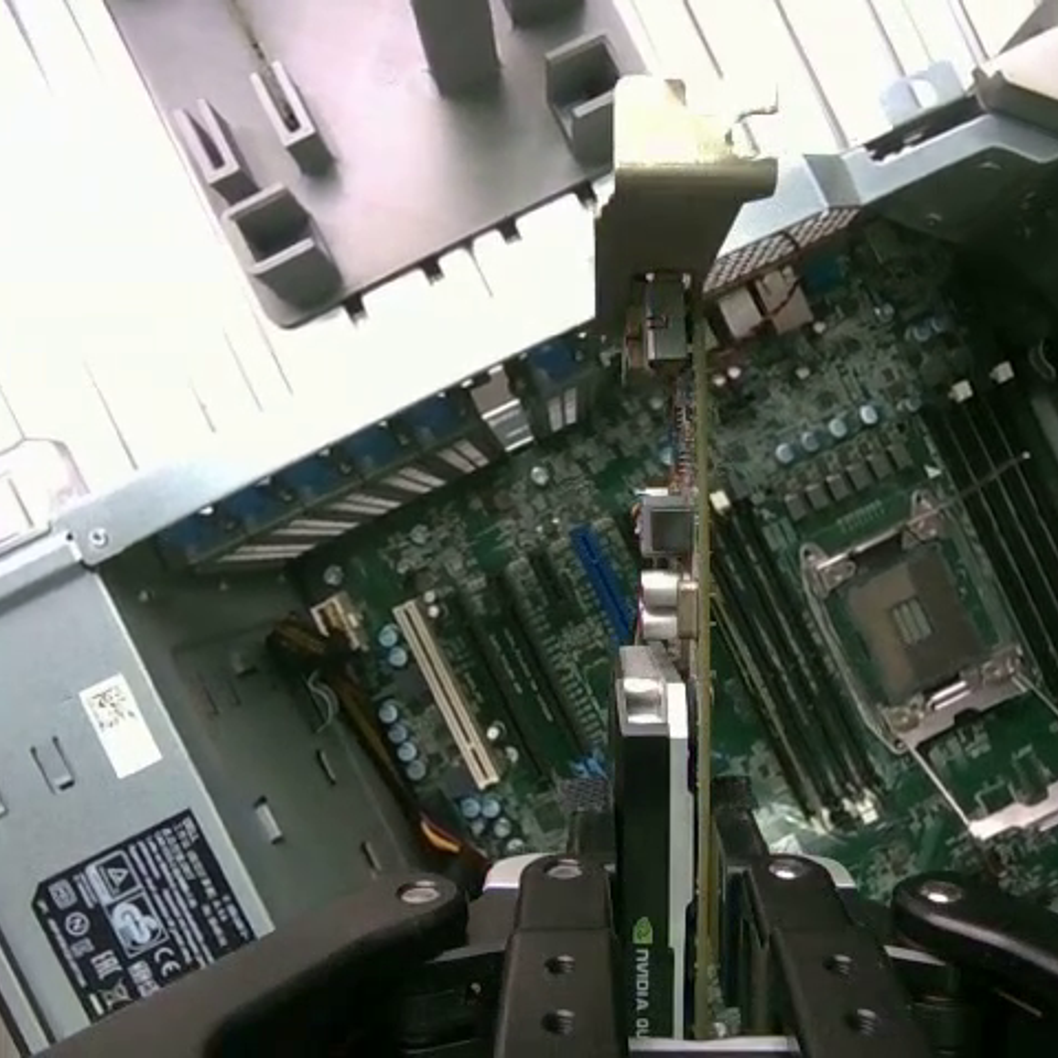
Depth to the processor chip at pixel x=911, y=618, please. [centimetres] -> 38.7
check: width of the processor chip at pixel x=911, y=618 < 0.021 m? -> no
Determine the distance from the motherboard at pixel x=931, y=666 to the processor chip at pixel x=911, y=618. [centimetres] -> 2.3
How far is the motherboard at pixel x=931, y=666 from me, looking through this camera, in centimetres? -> 38.7
